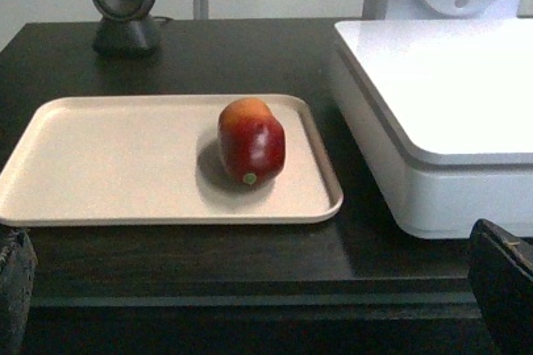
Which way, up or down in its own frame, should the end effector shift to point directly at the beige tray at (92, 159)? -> down
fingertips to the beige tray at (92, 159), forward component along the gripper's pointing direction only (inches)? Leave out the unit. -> 14.2
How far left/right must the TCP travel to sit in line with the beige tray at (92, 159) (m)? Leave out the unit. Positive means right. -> -0.113
